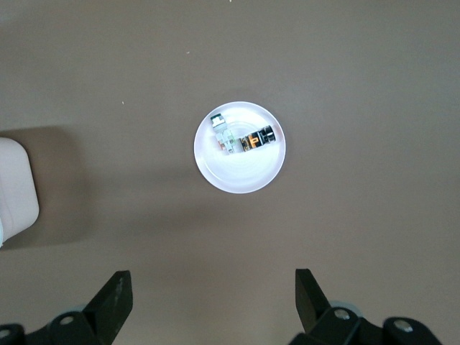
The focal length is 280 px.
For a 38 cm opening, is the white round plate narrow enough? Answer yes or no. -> Yes.
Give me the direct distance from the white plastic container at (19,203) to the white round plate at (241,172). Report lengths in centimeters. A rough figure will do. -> 44 cm.
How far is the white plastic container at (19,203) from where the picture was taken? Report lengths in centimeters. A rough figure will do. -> 53 cm.
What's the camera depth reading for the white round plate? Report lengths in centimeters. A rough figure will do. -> 58 cm.
